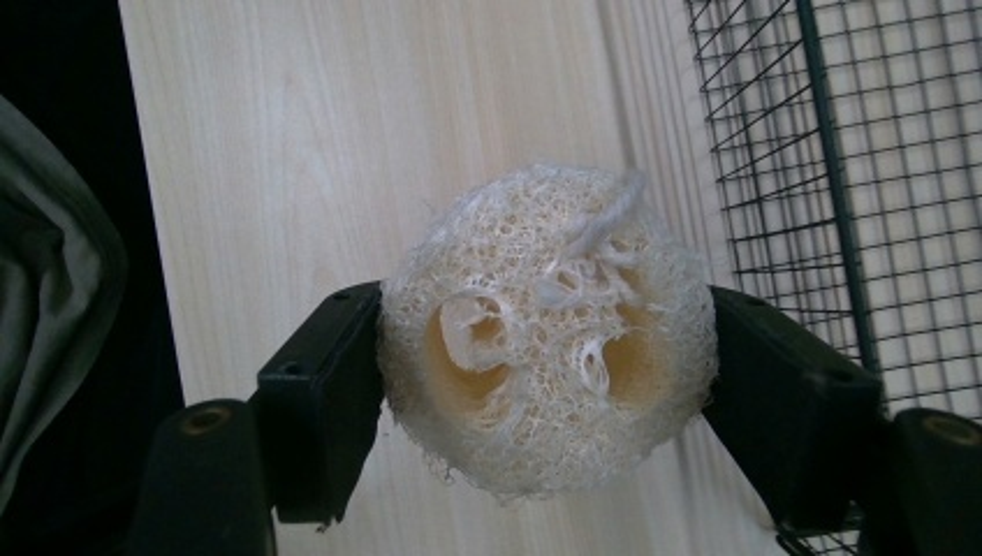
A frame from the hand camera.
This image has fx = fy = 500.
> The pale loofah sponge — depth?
8.1 cm
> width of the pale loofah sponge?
5.6 cm
